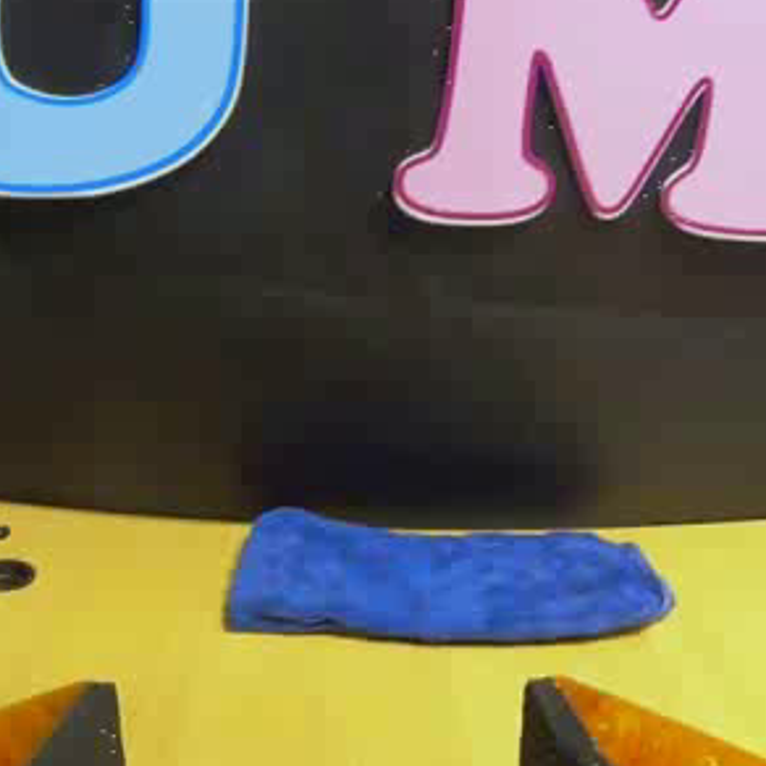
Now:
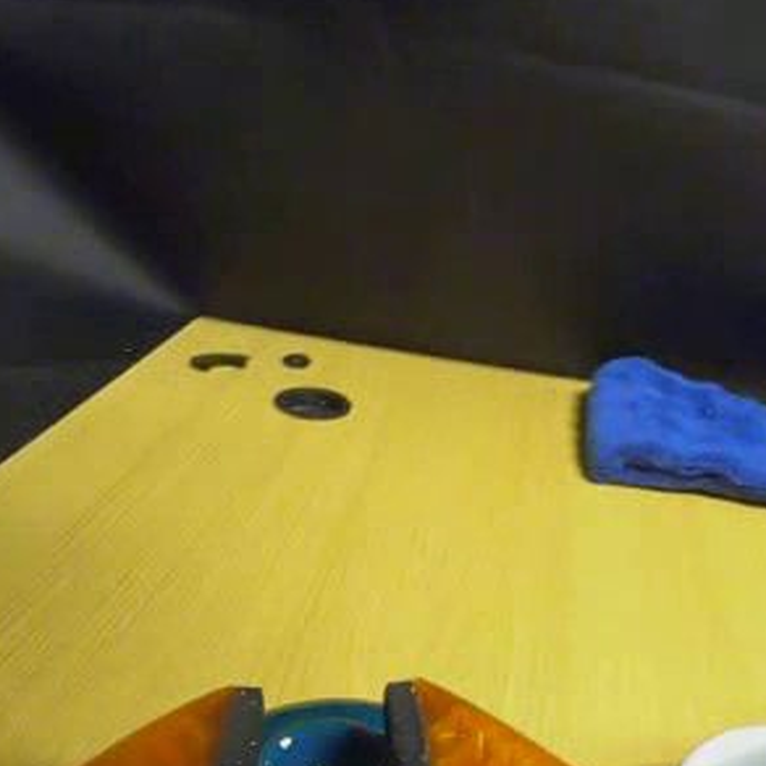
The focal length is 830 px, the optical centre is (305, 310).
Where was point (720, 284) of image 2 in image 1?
[341, 440]
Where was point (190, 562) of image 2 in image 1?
out of view
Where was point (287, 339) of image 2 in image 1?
out of view
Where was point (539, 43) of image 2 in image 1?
[136, 255]
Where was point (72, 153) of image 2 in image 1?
out of view
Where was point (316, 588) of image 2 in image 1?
out of view
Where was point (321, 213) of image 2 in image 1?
out of view
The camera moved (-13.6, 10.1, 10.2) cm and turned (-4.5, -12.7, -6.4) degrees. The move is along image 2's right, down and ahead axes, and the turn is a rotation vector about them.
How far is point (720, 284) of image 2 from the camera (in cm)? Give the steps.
Match in image 1: (341, 440)
Lens distortion: too large to triangulate
Estimated depth ≈ 55.3 cm
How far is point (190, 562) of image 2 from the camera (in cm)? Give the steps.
Match in image 1: out of view, so can't triangulate
Estimated depth ≈ 38.2 cm
